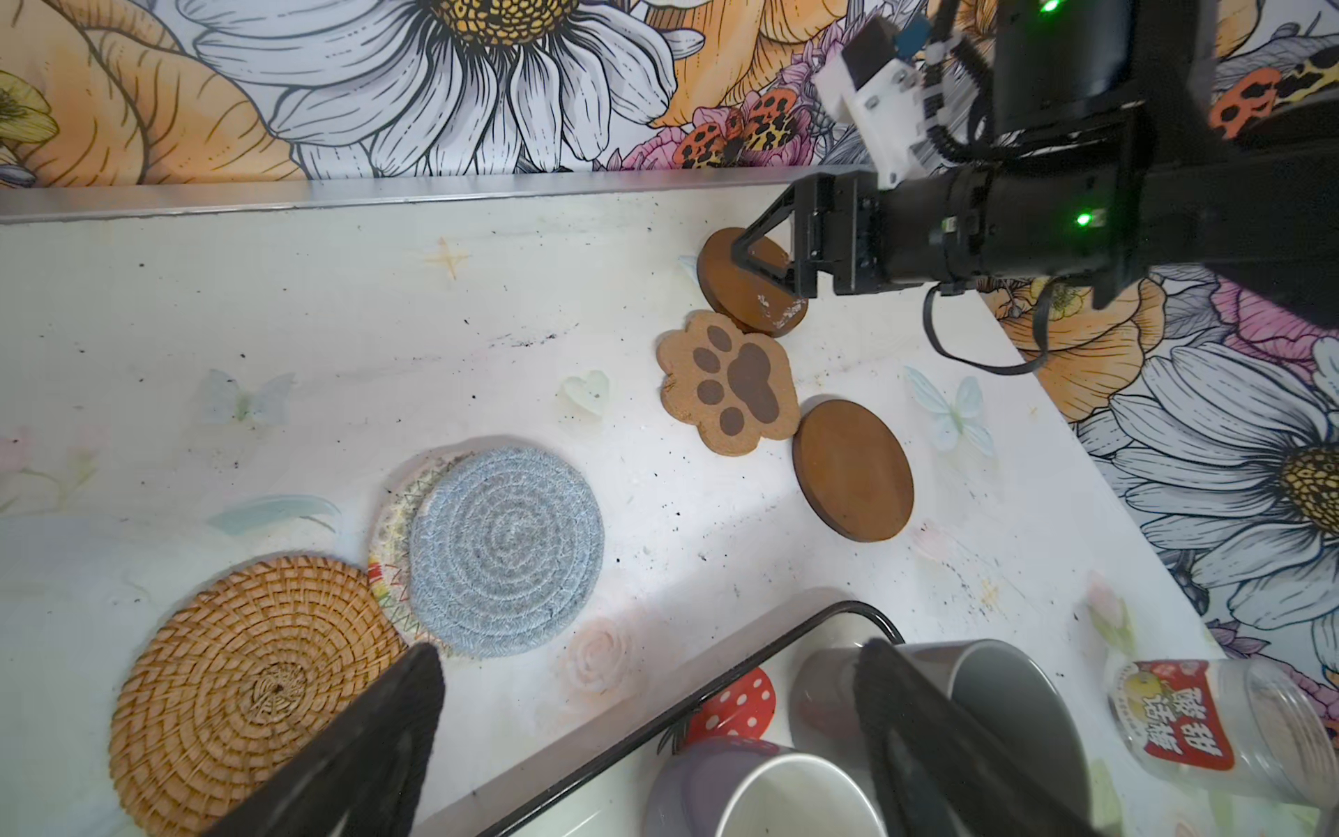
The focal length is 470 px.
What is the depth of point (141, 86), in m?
0.267
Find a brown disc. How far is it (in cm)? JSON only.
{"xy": [853, 472], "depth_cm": 37.6}
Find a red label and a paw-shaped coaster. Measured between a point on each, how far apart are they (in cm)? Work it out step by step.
Red label: at (1169, 695), depth: about 35.1 cm
Paw-shaped coaster: at (727, 390), depth: about 37.0 cm
Difference across the image: about 39.1 cm
Depth difference = 37.0 - 35.1 = 1.9 cm
Distance = sqrt(difference across the image^2 + depth difference^2) = sqrt(39.1^2 + 1.9^2) = 39.1 cm
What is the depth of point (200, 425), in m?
0.248
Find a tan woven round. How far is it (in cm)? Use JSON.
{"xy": [262, 658], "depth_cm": 21.8}
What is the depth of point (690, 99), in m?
0.434
